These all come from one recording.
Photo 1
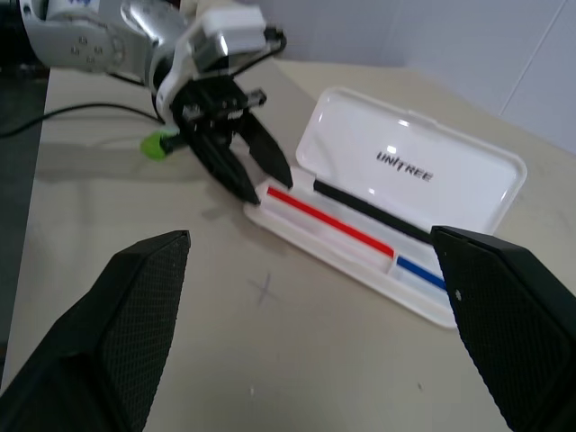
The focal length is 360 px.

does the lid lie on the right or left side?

right

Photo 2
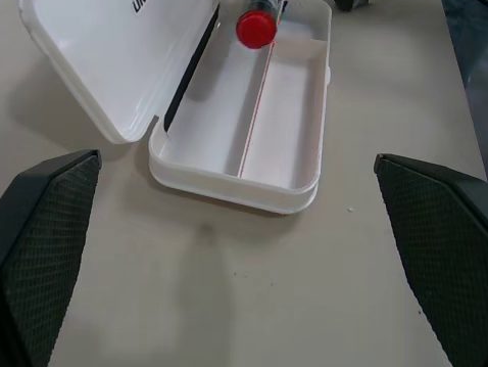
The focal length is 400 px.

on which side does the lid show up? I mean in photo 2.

left

